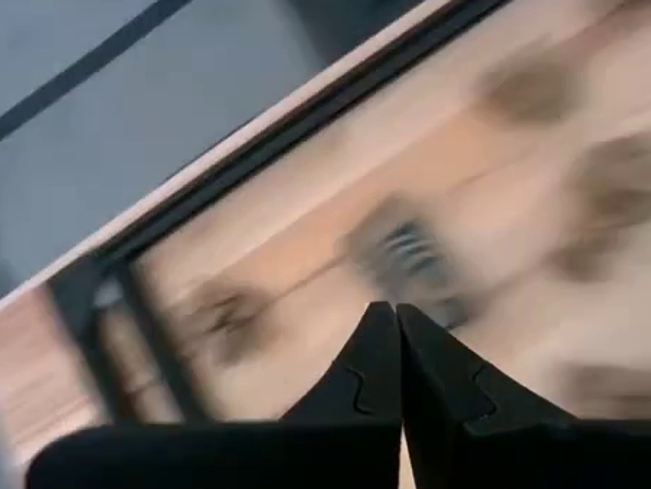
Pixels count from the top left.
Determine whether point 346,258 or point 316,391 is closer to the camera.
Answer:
point 316,391
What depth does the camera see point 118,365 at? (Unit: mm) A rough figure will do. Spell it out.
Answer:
four hundred millimetres
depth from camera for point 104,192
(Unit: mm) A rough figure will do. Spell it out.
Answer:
one thousand three hundred seventy millimetres
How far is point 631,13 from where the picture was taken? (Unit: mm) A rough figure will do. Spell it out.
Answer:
three hundred thirty-seven millimetres
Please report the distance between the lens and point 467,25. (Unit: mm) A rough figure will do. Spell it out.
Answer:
three hundred sixty-seven millimetres
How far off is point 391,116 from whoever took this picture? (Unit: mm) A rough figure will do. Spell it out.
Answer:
three hundred seventy-five millimetres
